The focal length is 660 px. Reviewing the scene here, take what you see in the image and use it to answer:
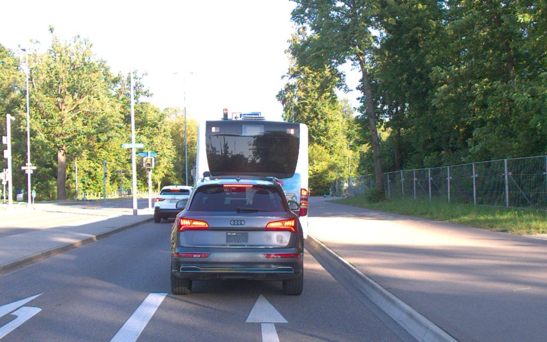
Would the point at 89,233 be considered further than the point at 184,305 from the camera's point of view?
Yes

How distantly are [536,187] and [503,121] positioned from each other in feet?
19.7

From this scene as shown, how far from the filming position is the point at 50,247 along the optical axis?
47.8 ft

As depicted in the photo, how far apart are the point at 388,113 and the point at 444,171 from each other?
1903 cm

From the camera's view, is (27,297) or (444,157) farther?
(444,157)

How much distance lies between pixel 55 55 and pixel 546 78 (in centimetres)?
5887

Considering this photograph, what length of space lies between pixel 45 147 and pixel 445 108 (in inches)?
2212

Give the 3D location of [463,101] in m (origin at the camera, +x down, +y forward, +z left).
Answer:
(-3.71, 37.01, -10.59)

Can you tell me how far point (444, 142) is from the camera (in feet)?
130

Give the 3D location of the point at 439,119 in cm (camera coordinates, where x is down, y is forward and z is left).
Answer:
(-282, 3815, -960)

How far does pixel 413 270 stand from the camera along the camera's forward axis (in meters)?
10.4

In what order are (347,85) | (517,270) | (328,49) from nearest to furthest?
1. (517,270)
2. (328,49)
3. (347,85)

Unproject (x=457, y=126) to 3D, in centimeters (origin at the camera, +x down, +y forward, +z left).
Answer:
(-250, 3889, -1082)

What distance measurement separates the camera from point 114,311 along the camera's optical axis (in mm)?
7895

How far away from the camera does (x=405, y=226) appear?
20453mm

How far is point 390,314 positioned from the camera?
787 centimetres

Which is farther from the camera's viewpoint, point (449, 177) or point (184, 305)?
point (449, 177)

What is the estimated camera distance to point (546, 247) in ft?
43.0

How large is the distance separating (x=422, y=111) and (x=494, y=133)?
11.9 metres

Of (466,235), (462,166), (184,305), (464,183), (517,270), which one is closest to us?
(184,305)

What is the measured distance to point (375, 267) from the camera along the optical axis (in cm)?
1089

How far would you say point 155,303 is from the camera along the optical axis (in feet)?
27.9

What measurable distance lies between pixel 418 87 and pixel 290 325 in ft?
124
